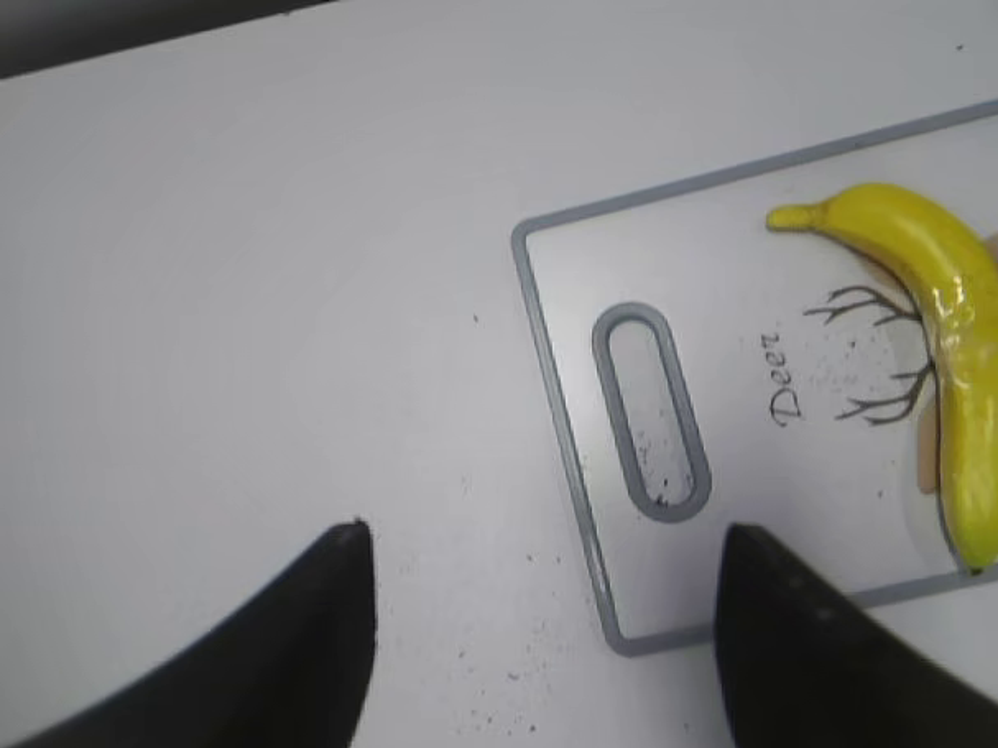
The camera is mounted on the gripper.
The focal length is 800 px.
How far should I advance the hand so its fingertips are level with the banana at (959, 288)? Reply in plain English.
That'd be 24.5 centimeters.
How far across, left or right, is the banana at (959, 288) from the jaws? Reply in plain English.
18.4 centimeters right.
